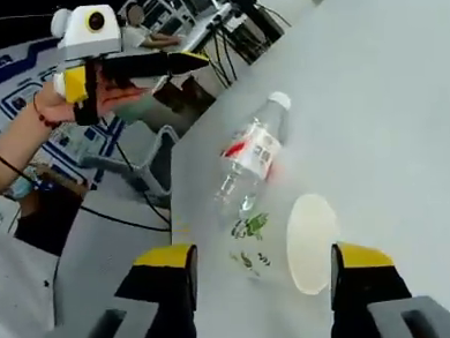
Q: With view-space z negative in front of the camera, would the bottle @ [254, 147] or the paper cup have a z of smaller magnitude? Answer the bottle @ [254, 147] or the paper cup.
A: the paper cup
Q: With two side-by-side cameras at this spot, which would have the smaller pixel offset between views: the bottle @ [254, 147] or the paper cup?
A: the bottle
